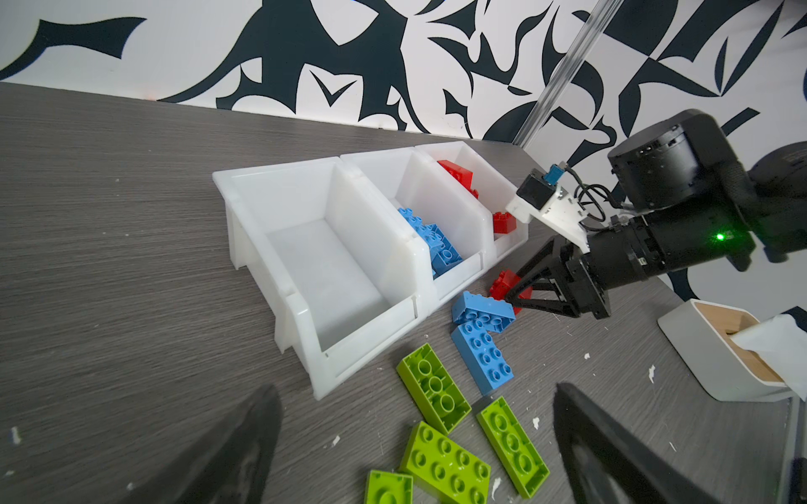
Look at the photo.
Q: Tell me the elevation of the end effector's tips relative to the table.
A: Approx. 15.7cm
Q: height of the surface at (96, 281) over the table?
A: Approx. 0.0cm
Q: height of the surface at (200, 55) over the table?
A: Approx. 5.0cm
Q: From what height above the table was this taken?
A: Approx. 25.2cm
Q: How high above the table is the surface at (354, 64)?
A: Approx. 8.5cm
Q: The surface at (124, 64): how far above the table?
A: Approx. 2.1cm
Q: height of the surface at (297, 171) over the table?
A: Approx. 7.0cm
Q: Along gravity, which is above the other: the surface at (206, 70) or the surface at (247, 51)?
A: The surface at (247, 51)
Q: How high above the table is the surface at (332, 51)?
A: Approx. 9.5cm
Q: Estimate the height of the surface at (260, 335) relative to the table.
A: Approx. 0.0cm
